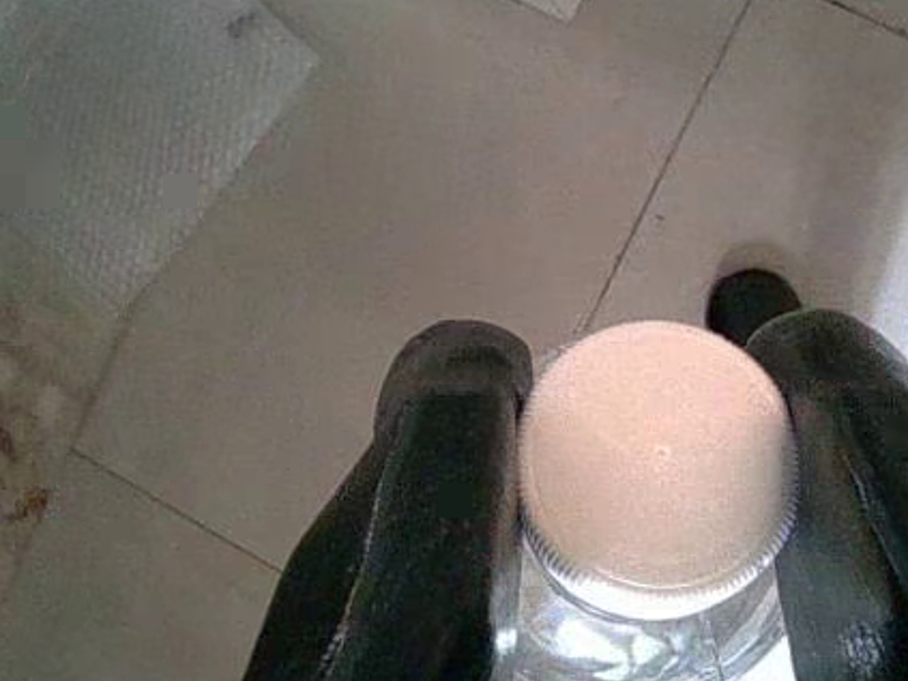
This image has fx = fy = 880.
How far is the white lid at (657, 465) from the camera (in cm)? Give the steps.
Real size ≈ 2.9 cm
Edges: (657, 323), (657, 617)
Size in pixels = 617 - 323 = 294 px
Depth = focal length × real size / size in pixels = 880 × 2.9 / 294 = 8.7 cm
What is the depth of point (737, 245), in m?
0.626
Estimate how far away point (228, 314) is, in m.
0.689
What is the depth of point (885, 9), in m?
0.594
